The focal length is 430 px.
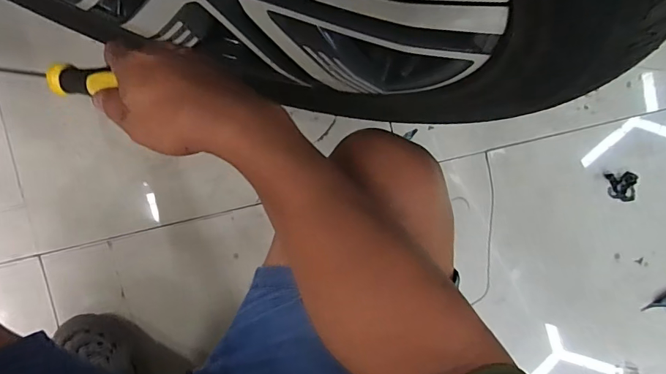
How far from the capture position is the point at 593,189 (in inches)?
30.65

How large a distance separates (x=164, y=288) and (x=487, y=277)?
1.826 ft

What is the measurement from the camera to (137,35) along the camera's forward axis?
22.31 inches

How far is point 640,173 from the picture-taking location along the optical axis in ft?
2.536

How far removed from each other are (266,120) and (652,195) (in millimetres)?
794

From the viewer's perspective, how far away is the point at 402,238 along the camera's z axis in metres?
0.306

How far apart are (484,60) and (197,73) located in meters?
0.231

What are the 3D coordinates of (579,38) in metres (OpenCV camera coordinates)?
(0.141, -0.086, 0.248)

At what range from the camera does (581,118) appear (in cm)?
76.9

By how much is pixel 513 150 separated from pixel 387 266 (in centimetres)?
55.1

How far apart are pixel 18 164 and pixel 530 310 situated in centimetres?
90.1

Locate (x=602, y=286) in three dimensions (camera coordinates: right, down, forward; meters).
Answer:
(0.494, 0.183, 0.792)

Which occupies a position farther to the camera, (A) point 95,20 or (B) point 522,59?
(A) point 95,20

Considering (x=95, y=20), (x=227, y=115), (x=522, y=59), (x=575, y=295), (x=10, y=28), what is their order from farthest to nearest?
(x=575, y=295)
(x=10, y=28)
(x=95, y=20)
(x=522, y=59)
(x=227, y=115)

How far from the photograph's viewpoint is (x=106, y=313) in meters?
0.691

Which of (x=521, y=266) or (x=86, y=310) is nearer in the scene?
(x=86, y=310)

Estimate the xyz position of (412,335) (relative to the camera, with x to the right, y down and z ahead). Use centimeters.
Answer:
(5.2, 9.8, 28.2)

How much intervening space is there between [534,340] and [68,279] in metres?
0.794

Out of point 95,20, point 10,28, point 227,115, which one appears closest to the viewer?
point 227,115

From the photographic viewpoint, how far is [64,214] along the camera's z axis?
70.0cm

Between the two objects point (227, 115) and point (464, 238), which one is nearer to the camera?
point (227, 115)

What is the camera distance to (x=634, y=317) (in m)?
0.795

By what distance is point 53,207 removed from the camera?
69.8 cm
